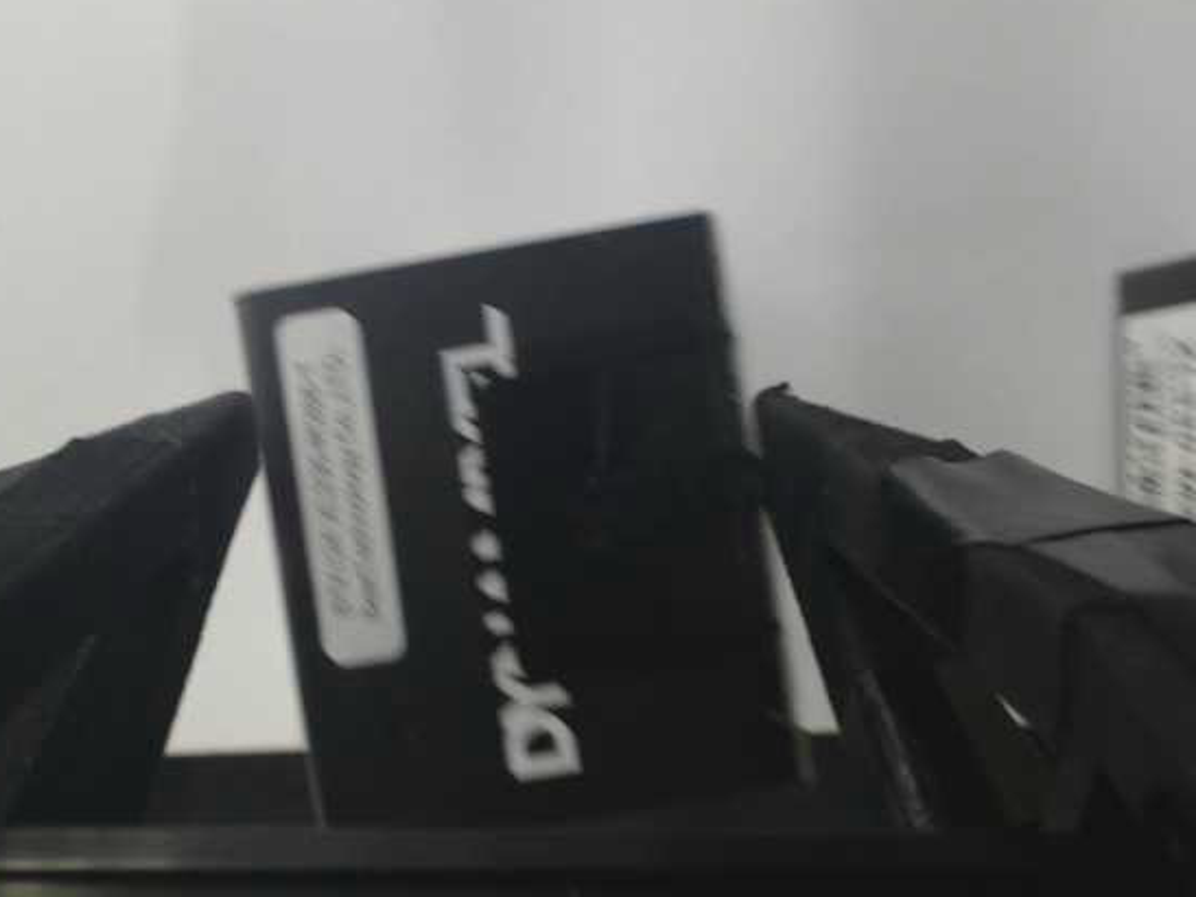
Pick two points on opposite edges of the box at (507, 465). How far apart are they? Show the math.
Actual size ≈ 5.9 cm
Opposite edges: (473, 252), (563, 816)
Size in pixels = √((563 − 473)² + (816 − 252)²) = 571 px
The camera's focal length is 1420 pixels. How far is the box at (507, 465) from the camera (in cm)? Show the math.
Depth = focal length × actual size ÷ size in pixels = 1420 × 5.9 ÷ 571 = 14.7 cm
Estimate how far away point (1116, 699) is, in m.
0.081
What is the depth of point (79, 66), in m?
0.208
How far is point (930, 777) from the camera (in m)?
0.123
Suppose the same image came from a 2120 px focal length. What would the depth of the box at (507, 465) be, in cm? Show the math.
Depth = focal length × actual size ÷ size in pixels = 2120 × 5.9 ÷ 571 = 21.9 cm
